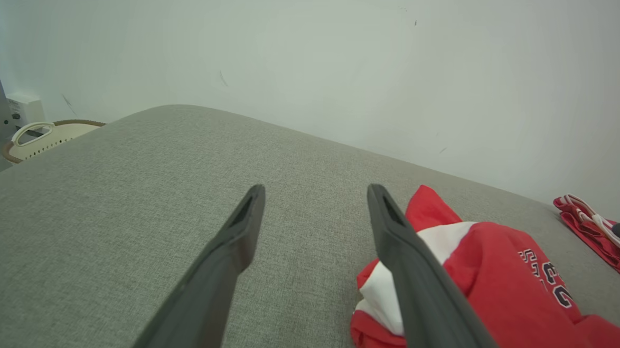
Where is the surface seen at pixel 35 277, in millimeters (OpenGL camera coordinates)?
(-185, -70, -164)

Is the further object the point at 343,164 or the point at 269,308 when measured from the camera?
the point at 343,164

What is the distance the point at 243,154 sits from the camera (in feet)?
1.084

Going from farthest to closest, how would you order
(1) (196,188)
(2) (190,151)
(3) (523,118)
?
1. (3) (523,118)
2. (2) (190,151)
3. (1) (196,188)

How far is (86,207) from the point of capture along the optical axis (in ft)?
0.708

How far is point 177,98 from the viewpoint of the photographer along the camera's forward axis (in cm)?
61.9

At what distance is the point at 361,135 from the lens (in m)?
0.612

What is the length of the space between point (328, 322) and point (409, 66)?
52.2cm

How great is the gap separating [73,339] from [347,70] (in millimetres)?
563

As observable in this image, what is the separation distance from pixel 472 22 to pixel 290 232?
549mm

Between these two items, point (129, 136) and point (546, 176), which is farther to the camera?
point (546, 176)

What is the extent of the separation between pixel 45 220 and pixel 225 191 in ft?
0.474

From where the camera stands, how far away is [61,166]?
0.844 feet

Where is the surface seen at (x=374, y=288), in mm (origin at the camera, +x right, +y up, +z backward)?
(36, -63, -143)

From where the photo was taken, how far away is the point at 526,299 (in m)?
0.128

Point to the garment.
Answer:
(503, 280)

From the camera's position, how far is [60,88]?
638 mm

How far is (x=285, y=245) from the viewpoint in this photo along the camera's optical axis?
0.738 ft
